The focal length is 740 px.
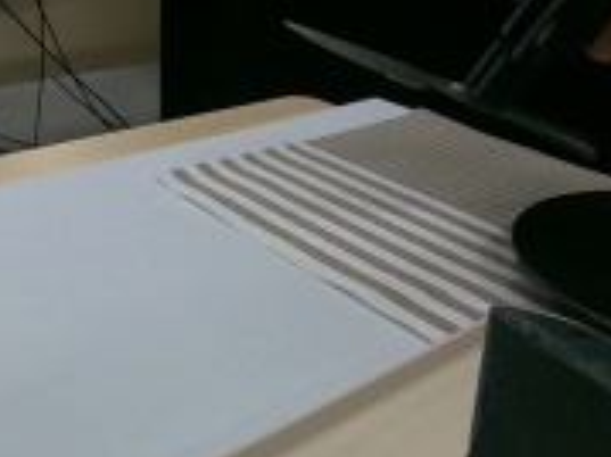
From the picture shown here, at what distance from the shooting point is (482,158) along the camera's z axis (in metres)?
0.656

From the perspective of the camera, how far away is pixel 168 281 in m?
0.413

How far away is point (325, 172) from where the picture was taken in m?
0.587

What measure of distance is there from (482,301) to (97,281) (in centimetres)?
21.5

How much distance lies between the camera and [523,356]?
9.8 cm

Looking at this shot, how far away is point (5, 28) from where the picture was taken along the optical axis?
1585 mm

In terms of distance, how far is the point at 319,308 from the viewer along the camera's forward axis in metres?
0.408

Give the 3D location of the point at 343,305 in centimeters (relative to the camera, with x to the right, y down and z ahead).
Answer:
(1.9, 4.2, 41.7)

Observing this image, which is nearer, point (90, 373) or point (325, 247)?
point (90, 373)

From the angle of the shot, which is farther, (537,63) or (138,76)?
(138,76)

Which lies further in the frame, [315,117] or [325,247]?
[315,117]

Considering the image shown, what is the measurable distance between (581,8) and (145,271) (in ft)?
0.920

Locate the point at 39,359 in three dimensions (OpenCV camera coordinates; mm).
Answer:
(-125, 62, 332)

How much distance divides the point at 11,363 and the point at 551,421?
287 mm

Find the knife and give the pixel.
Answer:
(390, 66)

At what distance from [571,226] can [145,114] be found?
5.352ft

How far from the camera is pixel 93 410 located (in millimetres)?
306

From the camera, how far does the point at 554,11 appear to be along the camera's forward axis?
0.465 m
